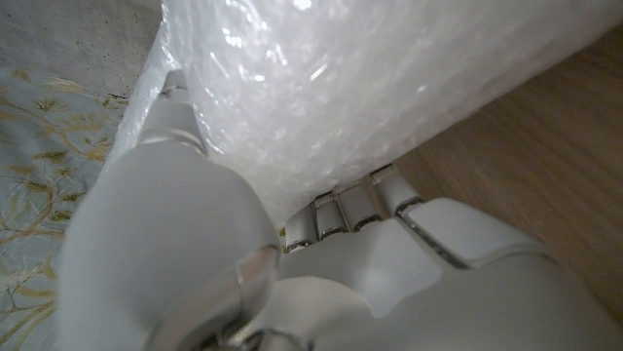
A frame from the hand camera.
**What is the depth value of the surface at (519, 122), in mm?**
Roughly 152 mm from the viewpoint.

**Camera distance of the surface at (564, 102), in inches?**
Somewhere near 5.2 in.

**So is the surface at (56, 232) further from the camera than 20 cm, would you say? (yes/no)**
Yes.

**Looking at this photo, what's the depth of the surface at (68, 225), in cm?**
The camera is 39.0 cm from the surface at (68, 225).

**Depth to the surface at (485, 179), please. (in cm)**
About 16.3 cm.

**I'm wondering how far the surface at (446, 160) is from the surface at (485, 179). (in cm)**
I'd say 4.0 cm.

